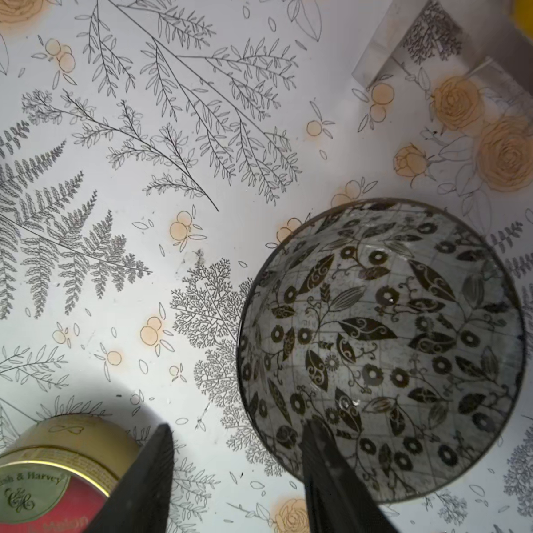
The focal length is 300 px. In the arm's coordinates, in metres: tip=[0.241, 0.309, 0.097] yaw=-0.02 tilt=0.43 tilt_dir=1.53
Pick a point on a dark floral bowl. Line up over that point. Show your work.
Dark floral bowl: pixel (381, 345)
Going straight down, the gripper lands at: (236, 401)
Offset right in the picture ~ 0.080 m
Offset up in the picture ~ 0.010 m
Picture right, in the arm's axes = (cos(yaw), sin(yaw)) = (cos(-0.02), sin(-0.02)) = (1.000, -0.020)
Picture up, in the arm's axes = (-sin(yaw), cos(yaw)) = (0.020, 1.000)
Move = offset right * picture right + offset up * picture up = 0.080 * (1.000, -0.020) + 0.010 * (0.020, 1.000) = (0.080, 0.008) m
New position = tip + move = (0.241, 0.309) + (0.080, 0.008) = (0.321, 0.317) m
Distance to move = sqrt(0.080**2 + 0.008**2) = 0.080 m
Already lined up (within 0.02 m)? 0.080 >= 0.02, so no
